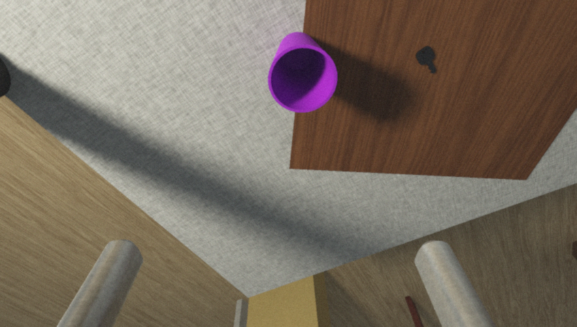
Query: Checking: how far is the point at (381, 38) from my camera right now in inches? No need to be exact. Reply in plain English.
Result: In this image, the depth of the point at (381, 38) is roughly 15 inches.
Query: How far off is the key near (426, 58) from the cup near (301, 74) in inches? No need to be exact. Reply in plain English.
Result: A straight line from the cup near (301, 74) to the key near (426, 58) would be 7 inches long.
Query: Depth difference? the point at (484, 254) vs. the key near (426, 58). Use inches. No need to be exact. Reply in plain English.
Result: Along the optical axis, the point at (484, 254) is offset behind the key near (426, 58) by 50 inches.
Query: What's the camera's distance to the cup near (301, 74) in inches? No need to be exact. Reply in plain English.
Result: Relative to the camera, the cup near (301, 74) sits at a depth of 15 inches.
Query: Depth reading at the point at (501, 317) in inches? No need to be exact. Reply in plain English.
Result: The distance from the camera to the point at (501, 317) is 81 inches.
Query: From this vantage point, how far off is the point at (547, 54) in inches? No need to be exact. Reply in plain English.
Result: From where the picture was taken, the point at (547, 54) is about 15 inches away.
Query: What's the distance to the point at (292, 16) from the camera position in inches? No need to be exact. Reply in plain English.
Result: The camera is separated from the point at (292, 16) by 14 inches.
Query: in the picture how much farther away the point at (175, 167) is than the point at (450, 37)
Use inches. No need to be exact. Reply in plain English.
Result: Relative to the camera, the point at (175, 167) is deeper than the point at (450, 37) by 4 inches.
